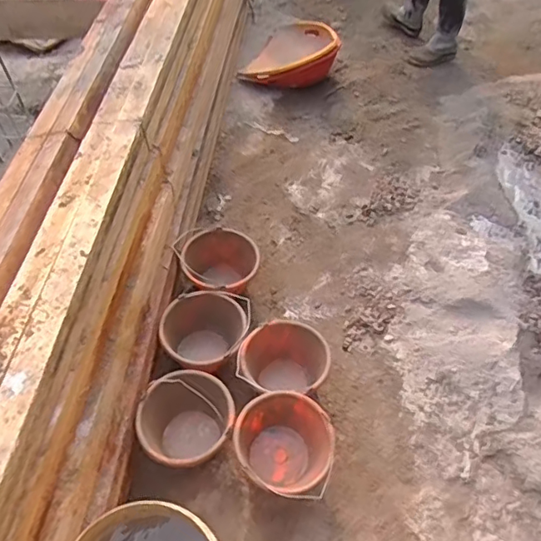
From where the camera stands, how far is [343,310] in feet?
5.857

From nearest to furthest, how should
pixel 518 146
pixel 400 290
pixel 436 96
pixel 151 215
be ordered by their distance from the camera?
pixel 151 215
pixel 400 290
pixel 518 146
pixel 436 96

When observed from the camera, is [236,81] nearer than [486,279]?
No

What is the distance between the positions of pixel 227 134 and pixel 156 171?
81.5 centimetres

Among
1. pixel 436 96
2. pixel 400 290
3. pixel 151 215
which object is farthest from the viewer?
pixel 436 96

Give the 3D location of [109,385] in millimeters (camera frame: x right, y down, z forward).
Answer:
(-394, 282, 1301)

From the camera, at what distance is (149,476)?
1.390 metres

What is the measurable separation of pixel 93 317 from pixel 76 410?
8.55 inches

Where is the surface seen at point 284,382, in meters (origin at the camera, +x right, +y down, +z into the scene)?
(0.041, 0.335, 1.589)

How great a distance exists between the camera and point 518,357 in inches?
59.91

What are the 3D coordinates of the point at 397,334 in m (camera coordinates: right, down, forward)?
(0.405, 0.203, 1.696)

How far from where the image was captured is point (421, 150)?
7.574 ft

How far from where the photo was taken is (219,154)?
2.270 metres

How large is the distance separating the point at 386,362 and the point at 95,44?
4.808ft

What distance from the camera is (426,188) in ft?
7.077

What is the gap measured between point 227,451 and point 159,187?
2.653 ft

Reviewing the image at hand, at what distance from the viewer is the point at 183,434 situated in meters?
1.493

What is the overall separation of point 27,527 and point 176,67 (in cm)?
146.2

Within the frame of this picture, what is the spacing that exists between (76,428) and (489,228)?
1536 millimetres

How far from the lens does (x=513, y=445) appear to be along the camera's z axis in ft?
4.669

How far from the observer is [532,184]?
207.3 cm

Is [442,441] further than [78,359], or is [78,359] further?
[442,441]

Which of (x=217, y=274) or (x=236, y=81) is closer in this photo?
(x=217, y=274)
